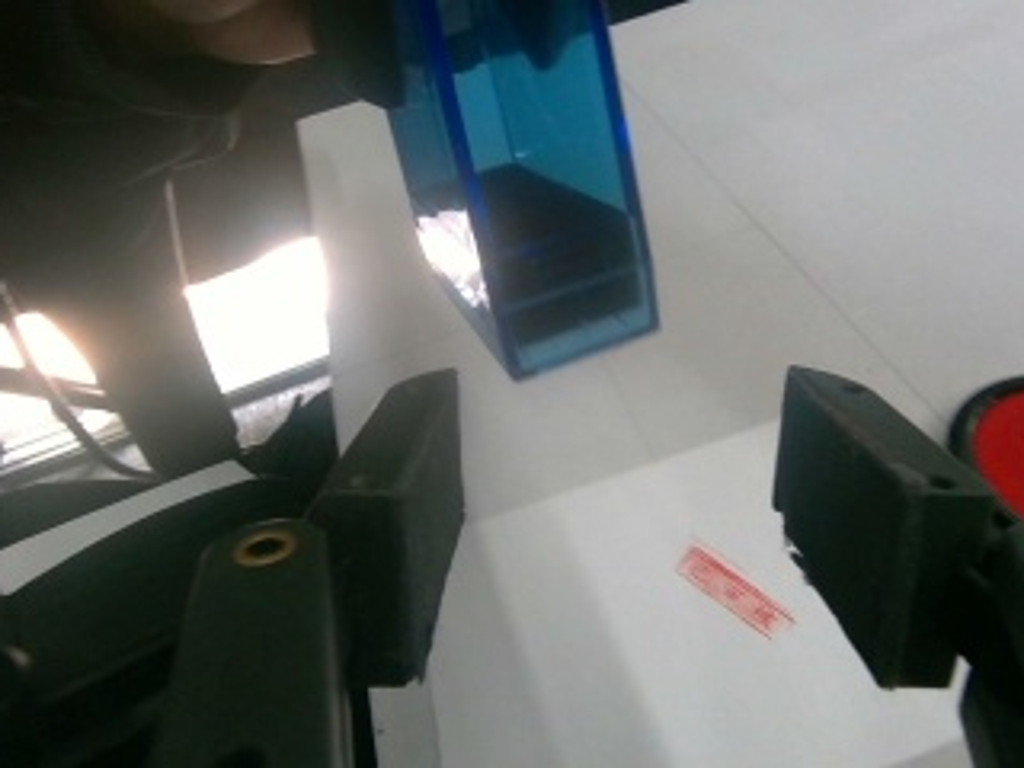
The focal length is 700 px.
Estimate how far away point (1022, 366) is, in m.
0.235
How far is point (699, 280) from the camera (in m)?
0.292
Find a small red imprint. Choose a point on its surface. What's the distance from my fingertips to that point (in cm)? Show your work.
Where the fingertips would meet: at (613, 423), depth ≈ 11.2 cm
Small red imprint: at (737, 587), depth ≈ 20.3 cm
Ahead = object depth - fingertip depth = 20.3 - 11.2 = 9.1 cm
Right of the fingertips ≈ 4.3 cm
Down from the fingertips ≈ 5.3 cm
Total distance = √(ahead² + right² + down²) = √(9.1² + 4.3² + 5.3²) = 11.4 cm
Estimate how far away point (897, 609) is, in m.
0.074
